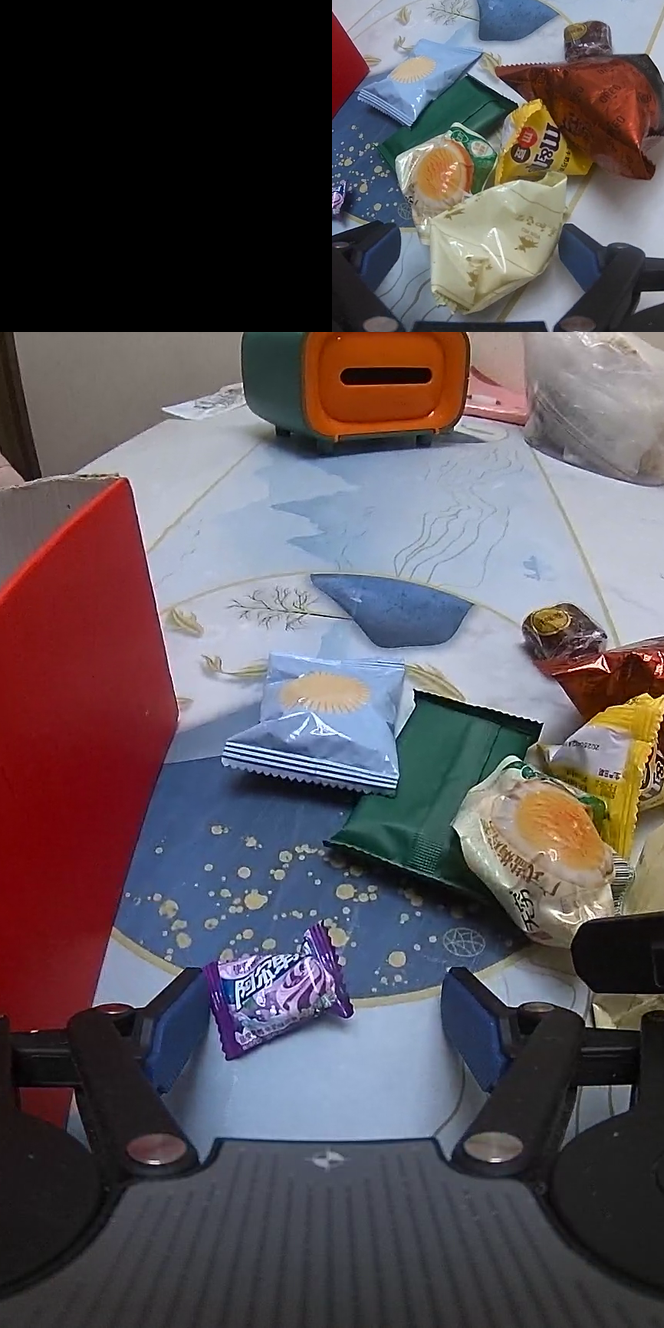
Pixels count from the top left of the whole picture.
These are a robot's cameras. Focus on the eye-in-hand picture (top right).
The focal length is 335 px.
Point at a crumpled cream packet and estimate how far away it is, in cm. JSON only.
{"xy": [495, 246], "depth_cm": 12.9}
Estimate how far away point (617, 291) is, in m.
0.068
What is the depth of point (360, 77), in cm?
27.9
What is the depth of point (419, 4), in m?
0.327
